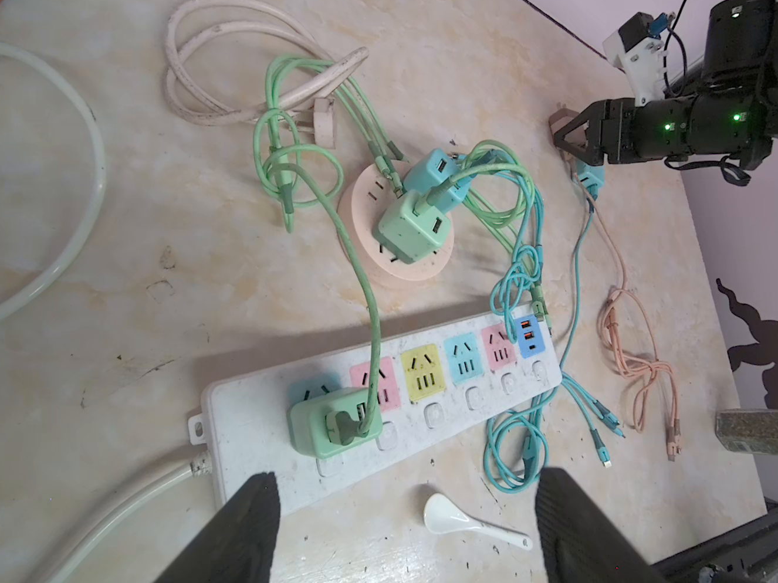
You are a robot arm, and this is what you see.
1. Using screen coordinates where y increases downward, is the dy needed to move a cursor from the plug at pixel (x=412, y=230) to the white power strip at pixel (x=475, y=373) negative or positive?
Positive.
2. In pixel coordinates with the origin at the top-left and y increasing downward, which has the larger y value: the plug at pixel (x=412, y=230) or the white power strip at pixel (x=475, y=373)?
The white power strip.
